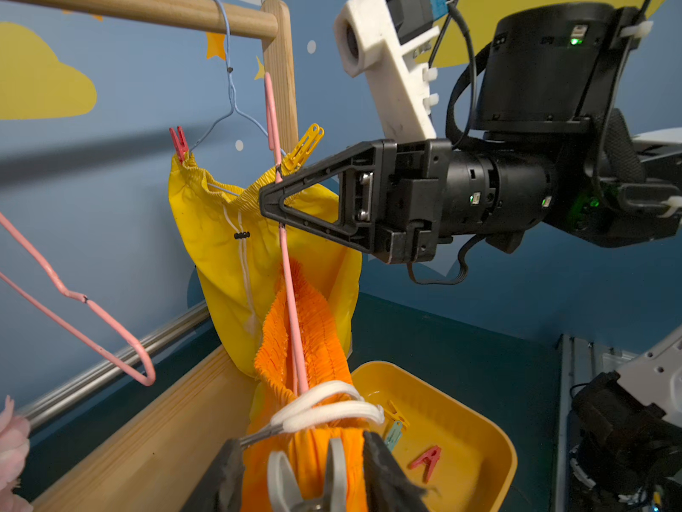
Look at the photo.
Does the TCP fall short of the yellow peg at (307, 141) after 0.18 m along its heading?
yep

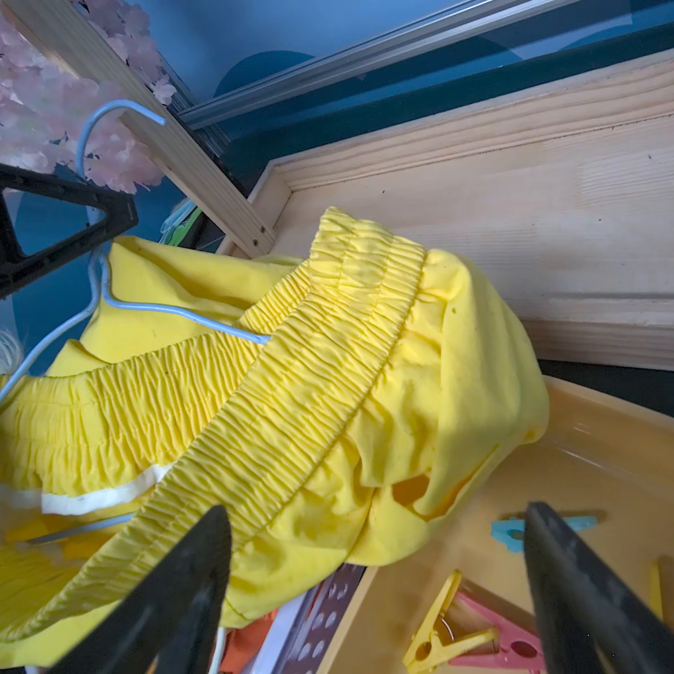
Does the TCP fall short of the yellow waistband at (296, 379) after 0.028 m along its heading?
yep

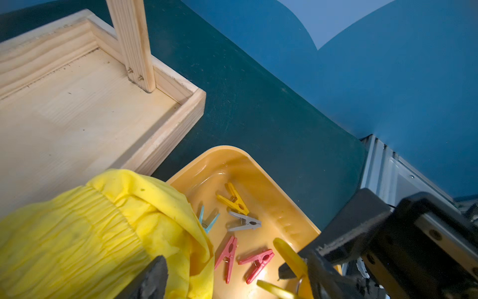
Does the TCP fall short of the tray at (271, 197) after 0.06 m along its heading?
yep

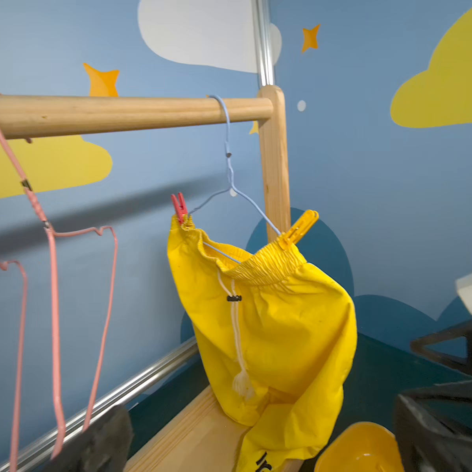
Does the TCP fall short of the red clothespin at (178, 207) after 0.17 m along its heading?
yep

